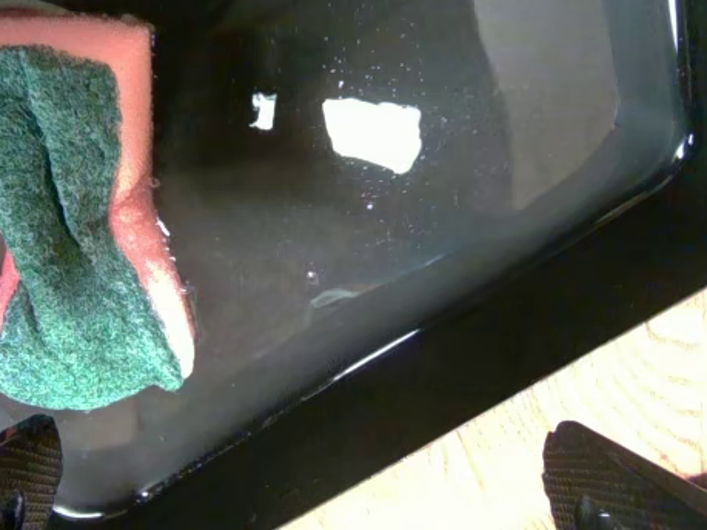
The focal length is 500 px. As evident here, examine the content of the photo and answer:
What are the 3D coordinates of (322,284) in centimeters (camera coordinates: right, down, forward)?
(-1.0, 0.6, 16.3)

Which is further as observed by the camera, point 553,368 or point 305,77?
point 553,368

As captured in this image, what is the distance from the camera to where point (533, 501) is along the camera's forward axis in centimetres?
29.1

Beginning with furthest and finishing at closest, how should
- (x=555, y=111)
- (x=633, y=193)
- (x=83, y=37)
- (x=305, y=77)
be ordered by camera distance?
(x=633, y=193) > (x=555, y=111) > (x=305, y=77) > (x=83, y=37)

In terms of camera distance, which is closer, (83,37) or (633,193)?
(83,37)

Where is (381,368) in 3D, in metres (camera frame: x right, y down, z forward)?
(0.009, 0.037, 0.180)

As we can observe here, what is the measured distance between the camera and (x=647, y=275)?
161mm

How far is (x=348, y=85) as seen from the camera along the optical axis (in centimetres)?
13.2

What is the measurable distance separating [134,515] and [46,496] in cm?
11.8

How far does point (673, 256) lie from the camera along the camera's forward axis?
16.1 centimetres

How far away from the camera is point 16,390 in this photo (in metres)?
0.116

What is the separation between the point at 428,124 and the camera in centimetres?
14.5

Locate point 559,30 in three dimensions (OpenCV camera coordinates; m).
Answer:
(0.056, -0.064, 0.142)

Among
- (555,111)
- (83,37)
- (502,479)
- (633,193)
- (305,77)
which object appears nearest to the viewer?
(83,37)

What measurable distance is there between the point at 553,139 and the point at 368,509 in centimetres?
19.1

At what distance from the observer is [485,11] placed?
5.23 inches

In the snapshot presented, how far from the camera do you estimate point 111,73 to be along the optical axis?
0.087m

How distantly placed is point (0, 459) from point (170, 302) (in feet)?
0.176

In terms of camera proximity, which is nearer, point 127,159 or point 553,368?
point 127,159

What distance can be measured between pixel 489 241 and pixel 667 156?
6.3 centimetres

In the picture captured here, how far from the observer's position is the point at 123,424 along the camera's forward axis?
171 millimetres

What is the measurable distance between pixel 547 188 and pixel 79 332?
14.5 cm
